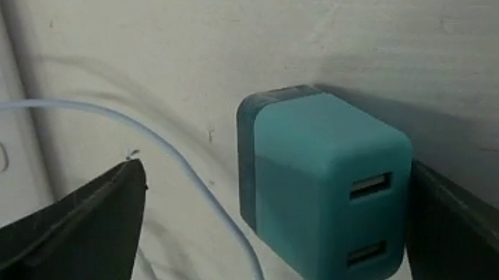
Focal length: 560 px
Input: The teal plug @ [324, 191] — left of the gripper or not? Reply YES or NO.
Output: NO
